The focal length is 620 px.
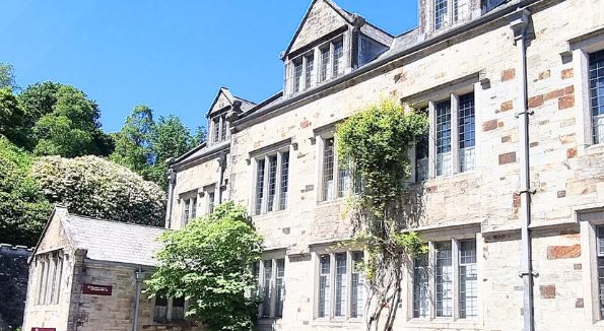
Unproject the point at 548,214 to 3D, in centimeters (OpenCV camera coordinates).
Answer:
(517, 103, 1297)

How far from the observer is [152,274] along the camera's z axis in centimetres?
2251

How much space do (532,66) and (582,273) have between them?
4.81 m

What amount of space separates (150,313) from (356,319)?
30.2 ft

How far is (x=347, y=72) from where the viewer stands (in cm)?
1955

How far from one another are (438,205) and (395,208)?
4.54 ft

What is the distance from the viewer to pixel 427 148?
16.4 m

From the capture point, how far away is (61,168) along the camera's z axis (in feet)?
153

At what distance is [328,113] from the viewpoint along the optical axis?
1970 centimetres

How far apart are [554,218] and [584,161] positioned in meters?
1.29

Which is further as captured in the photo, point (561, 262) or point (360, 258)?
point (360, 258)

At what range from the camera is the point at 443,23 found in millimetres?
17330

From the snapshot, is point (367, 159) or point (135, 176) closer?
point (367, 159)

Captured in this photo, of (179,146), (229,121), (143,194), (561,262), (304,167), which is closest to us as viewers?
(561,262)

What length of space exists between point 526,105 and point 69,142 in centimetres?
5276

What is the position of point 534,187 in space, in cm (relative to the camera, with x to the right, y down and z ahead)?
(500, 47, 1334)

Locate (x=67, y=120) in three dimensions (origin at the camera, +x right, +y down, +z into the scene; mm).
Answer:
(-22637, -4339, 60575)

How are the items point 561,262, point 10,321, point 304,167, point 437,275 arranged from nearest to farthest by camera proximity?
1. point 561,262
2. point 437,275
3. point 304,167
4. point 10,321

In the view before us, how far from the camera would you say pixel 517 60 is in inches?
569

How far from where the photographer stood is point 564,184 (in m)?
12.8

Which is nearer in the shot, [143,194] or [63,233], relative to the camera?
[63,233]

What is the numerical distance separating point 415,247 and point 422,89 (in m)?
4.21

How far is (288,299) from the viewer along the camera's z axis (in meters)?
19.4
